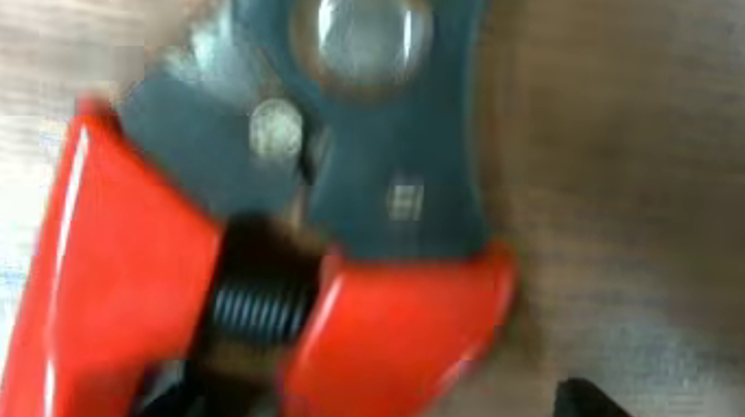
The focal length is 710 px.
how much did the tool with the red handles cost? can't tell from the photo
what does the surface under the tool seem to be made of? it looks like brown wood, or something with a wood-grain finish.
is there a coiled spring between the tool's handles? yes, a black one
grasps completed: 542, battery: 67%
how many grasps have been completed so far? 542 grasps have been completed.
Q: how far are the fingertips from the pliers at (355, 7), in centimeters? 5.4 cm
